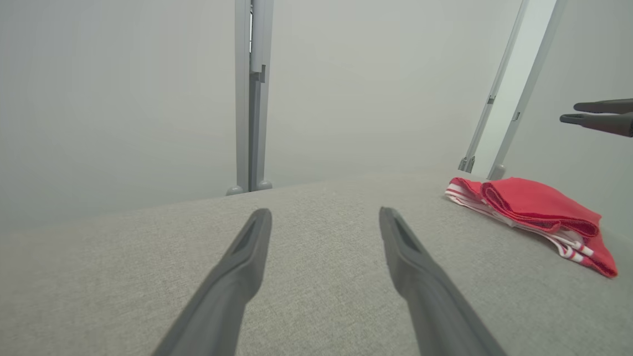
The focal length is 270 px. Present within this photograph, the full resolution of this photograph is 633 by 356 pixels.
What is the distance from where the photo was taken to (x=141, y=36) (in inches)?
17.28

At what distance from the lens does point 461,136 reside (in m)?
1.076

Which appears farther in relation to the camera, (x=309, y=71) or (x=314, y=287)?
(x=309, y=71)

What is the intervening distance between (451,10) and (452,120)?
363mm

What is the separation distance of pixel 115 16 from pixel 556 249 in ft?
2.144

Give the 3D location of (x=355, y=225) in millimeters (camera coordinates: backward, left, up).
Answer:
(-279, -41, -49)

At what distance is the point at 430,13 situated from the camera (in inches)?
29.50

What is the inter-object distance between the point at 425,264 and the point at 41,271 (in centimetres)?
24.8

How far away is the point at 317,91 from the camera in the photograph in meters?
0.659

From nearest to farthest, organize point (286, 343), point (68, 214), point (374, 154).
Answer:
point (286, 343), point (68, 214), point (374, 154)

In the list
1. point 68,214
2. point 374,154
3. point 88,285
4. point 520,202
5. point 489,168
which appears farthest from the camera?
point 489,168

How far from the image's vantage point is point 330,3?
23.41 inches

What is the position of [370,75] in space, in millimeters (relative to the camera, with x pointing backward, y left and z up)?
(-722, -140, 268)

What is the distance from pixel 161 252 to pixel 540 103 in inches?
47.49

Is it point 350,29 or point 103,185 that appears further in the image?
point 350,29

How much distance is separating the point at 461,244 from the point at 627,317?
5.44 inches

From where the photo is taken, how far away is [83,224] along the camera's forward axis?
24.5cm

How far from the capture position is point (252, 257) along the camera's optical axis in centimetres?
7.6

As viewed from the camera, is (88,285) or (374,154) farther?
(374,154)

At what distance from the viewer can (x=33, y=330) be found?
0.139 metres

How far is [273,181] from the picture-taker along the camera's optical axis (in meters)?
0.690

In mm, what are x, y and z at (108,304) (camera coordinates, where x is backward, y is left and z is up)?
(-160, 126, -76)

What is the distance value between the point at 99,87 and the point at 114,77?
27mm
